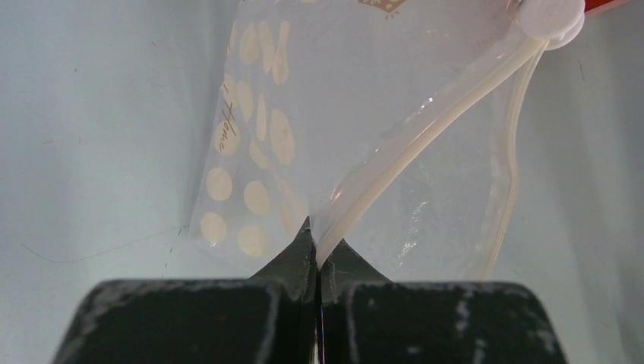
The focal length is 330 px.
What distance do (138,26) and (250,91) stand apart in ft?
0.404

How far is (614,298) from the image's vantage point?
0.394 metres

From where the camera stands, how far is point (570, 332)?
0.385 m

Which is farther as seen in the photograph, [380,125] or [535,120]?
[535,120]

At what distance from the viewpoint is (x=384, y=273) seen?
35.2cm

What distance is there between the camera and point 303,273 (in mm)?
85

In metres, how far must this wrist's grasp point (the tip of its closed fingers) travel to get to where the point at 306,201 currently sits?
0.180

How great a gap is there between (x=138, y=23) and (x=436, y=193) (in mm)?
351

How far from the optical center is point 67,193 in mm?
304

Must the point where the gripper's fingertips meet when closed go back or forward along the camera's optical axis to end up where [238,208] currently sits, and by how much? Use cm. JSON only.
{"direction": "forward", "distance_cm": 17.7}

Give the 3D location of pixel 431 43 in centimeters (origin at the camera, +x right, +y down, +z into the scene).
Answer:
(11.9, -15.5, 36.1)

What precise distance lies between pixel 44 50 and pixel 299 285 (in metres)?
0.372

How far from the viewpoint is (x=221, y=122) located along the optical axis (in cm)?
32.4

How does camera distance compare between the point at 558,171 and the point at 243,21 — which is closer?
the point at 243,21

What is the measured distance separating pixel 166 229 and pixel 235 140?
0.110 metres

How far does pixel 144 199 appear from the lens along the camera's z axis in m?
0.314

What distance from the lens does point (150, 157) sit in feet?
1.034

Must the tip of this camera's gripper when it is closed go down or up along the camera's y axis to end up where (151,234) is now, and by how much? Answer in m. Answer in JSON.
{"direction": "down", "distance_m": 0.032}

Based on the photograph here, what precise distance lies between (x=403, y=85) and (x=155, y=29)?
0.258m

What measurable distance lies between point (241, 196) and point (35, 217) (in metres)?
0.188

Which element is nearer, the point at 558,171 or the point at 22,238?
the point at 22,238

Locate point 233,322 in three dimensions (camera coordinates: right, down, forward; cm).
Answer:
(-0.9, 1.4, 3.2)

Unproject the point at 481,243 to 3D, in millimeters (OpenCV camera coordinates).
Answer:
(180, 70, 373)

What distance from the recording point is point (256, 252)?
332 millimetres

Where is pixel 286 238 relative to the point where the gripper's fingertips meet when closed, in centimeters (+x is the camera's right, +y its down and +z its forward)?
(-3.5, 3.5, 17.2)
